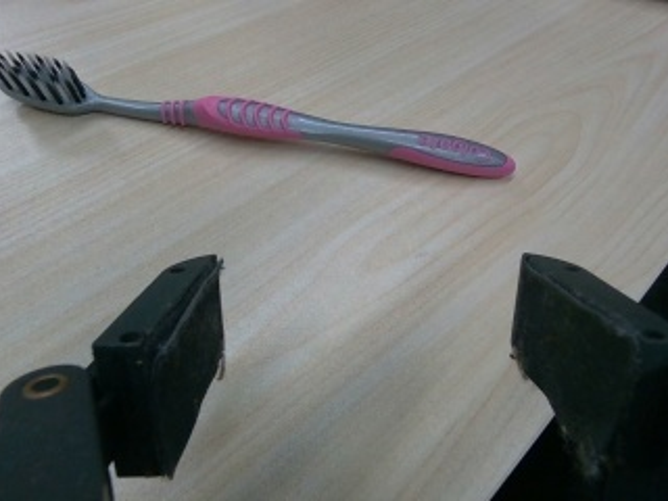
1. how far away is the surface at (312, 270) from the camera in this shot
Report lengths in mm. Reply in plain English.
Estimated at 140 mm.
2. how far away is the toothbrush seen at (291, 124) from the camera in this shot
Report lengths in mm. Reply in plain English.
Estimated at 159 mm.
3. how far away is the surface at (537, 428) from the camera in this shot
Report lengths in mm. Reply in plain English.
Estimated at 123 mm.
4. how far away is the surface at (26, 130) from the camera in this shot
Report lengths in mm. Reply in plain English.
Estimated at 154 mm.
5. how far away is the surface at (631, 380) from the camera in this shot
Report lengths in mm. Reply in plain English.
Estimated at 64 mm.
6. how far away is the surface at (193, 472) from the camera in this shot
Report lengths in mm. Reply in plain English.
Estimated at 106 mm.
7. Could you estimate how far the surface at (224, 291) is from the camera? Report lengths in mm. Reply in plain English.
Its depth is about 132 mm.
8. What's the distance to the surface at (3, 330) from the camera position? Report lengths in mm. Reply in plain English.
Looks like 118 mm.
